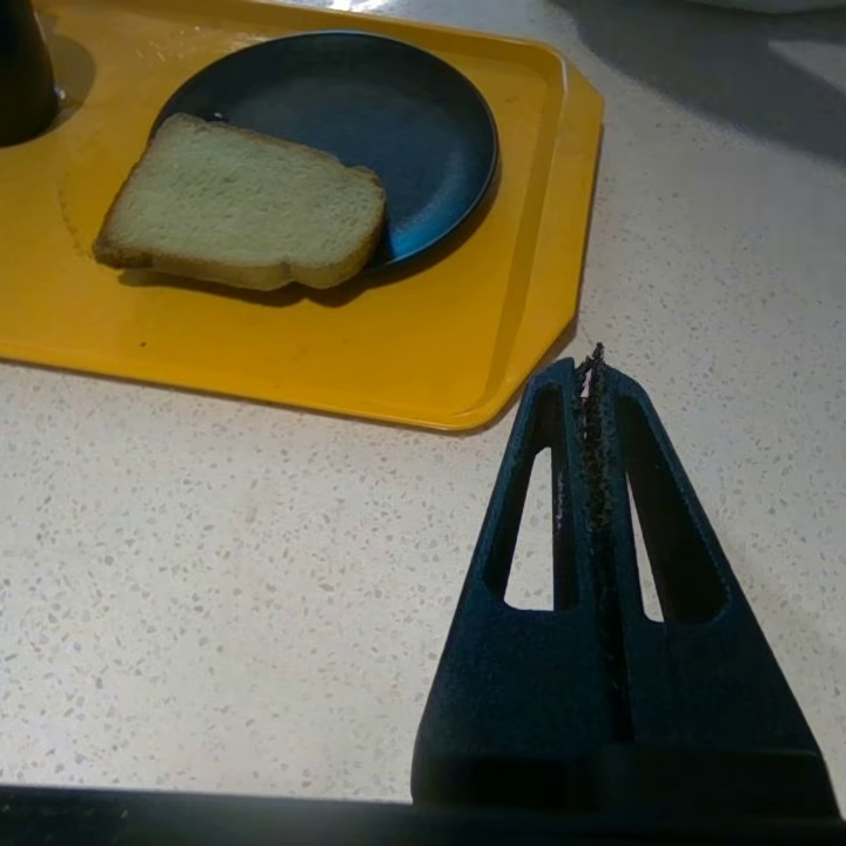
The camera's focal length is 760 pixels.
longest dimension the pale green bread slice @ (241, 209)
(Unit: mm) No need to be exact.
Best guess, 139 mm.

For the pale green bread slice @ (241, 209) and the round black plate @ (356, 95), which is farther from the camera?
The round black plate is further.

